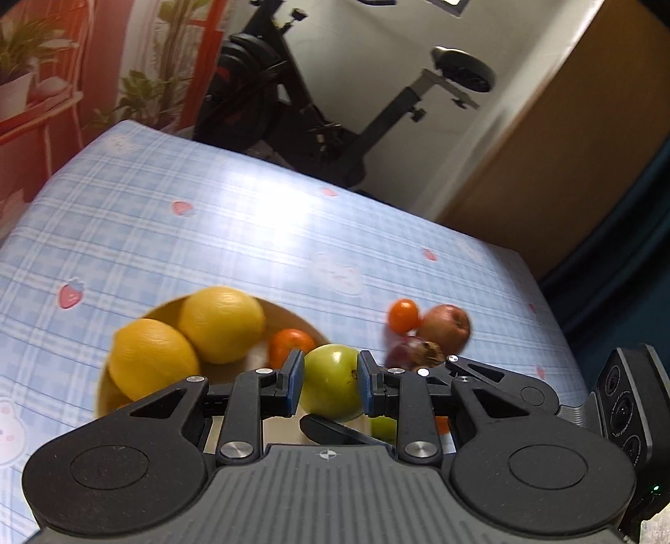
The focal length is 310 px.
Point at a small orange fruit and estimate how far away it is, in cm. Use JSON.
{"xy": [403, 316], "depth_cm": 31.0}
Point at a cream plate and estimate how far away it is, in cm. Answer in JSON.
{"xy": [293, 316], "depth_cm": 25.2}
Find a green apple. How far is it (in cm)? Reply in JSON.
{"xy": [333, 393], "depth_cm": 14.4}
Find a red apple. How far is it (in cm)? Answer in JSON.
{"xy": [444, 329], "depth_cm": 29.1}
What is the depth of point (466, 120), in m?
1.009
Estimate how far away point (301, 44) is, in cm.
100.6
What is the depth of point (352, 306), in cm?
32.6
